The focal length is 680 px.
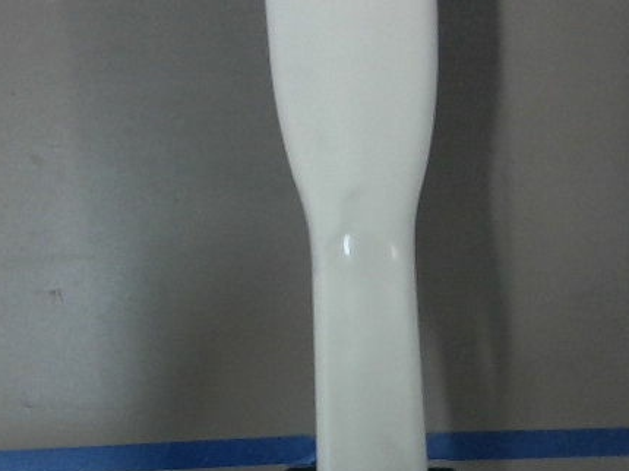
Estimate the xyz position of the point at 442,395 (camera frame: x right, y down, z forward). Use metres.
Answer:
(0.043, 0.054, 0.228)

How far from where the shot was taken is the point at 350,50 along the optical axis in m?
0.153

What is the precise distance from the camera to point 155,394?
23.3cm

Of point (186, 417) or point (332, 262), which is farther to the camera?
point (186, 417)

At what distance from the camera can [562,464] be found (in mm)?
227

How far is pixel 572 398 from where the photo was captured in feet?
0.739

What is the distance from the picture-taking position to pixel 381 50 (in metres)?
0.152

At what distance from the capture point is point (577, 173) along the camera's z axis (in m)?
0.221

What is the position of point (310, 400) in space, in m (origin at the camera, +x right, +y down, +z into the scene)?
(-0.001, 0.057, 0.231)

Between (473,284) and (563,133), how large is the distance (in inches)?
2.22

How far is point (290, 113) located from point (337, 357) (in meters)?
0.056

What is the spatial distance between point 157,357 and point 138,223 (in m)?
0.047

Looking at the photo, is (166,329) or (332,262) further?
(166,329)

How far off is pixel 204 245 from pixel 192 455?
0.074 meters

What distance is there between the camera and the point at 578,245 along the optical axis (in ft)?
0.729

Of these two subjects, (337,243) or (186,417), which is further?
(186,417)

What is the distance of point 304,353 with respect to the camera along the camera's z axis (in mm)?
230

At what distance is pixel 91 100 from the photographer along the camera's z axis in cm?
22.8

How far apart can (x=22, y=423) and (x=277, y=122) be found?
0.453 ft

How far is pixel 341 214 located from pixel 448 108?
0.087 m

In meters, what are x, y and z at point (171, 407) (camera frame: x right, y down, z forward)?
(-0.050, 0.060, 0.233)
